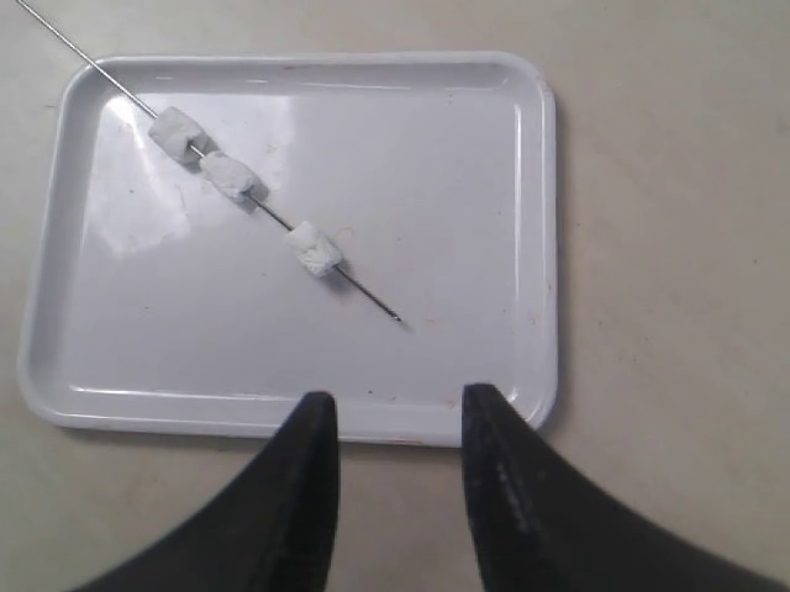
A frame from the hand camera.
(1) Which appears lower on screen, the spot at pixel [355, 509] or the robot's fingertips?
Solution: In the image, the spot at pixel [355, 509] appears lower than the robot's fingertips.
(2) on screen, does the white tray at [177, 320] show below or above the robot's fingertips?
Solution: The white tray at [177, 320] appears above the robot's fingertips in the image.
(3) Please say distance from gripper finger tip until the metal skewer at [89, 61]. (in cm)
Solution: roughly 31 cm
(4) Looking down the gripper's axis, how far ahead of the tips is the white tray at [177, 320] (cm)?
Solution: Something like 18 cm.
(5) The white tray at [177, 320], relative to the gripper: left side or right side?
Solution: Left, I think.
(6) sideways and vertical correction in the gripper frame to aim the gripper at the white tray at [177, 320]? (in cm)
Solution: It's 11 cm to the left and 6 cm down in the gripper's frame.
